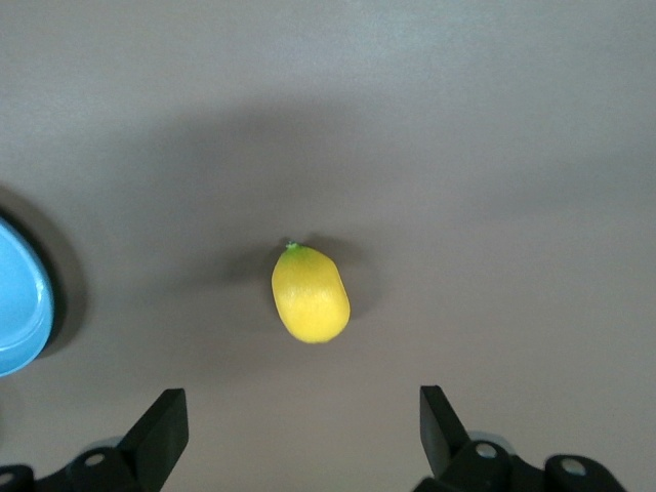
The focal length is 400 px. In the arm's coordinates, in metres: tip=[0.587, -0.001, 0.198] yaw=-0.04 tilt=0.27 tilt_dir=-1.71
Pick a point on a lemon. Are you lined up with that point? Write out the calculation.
Lemon: at (311, 297)
Where the gripper would land: (321, 229)
Offset right in the image ≈ -0.007 m
Offset up in the image ≈ -0.037 m
Image right, in the arm's axes = (cos(yaw), sin(yaw)) = (cos(-0.04), sin(-0.04)) = (0.999, -0.040)
Image up, in the arm's axes = (-sin(yaw), cos(yaw)) = (0.040, 0.999)
Move = offset right × image right + offset up × image up = -0.007 × (0.999, -0.040) + (-0.037) × (0.040, 0.999) = (-0.008, -0.037) m
New position = tip + move = (0.587, -0.001) + (-0.008, -0.037) = (0.579, -0.038) m
Distance to move = √((-0.008)² + (-0.037)²) = 0.038 m
Lined up (within 0.02 m)? 0.038 ≥ 0.02, so no
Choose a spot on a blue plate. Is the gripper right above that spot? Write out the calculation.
Blue plate: at (26, 287)
Where the gripper would land: (321, 229)
Offset right in the image ≈ -0.275 m
Offset up in the image ≈ -0.052 m
Image right, in the arm's axes = (cos(yaw), sin(yaw)) = (cos(-0.04), sin(-0.04)) = (0.999, -0.040)
Image up, in the arm's axes = (-sin(yaw), cos(yaw)) = (0.040, 0.999)
Move = offset right × image right + offset up × image up = -0.275 × (0.999, -0.040) + (-0.052) × (0.040, 0.999) = (-0.277, -0.041) m
New position = tip + move = (0.587, -0.001) + (-0.277, -0.041) = (0.310, -0.042) m
Distance to move = √((-0.277)² + (-0.041)²) = 0.280 m
Lined up (within 0.02 m)? 0.280 ≥ 0.02, so no
